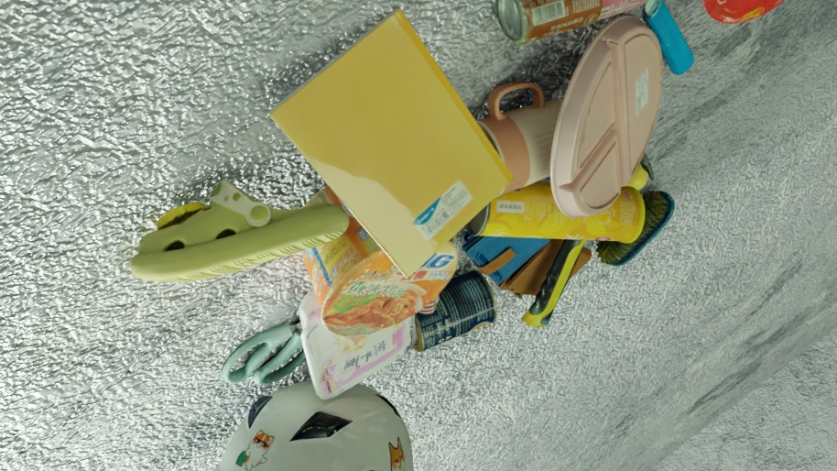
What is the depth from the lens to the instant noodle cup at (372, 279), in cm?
86.5
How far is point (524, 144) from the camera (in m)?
0.862
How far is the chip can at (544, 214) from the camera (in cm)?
100.4
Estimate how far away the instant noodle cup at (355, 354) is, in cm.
98.5
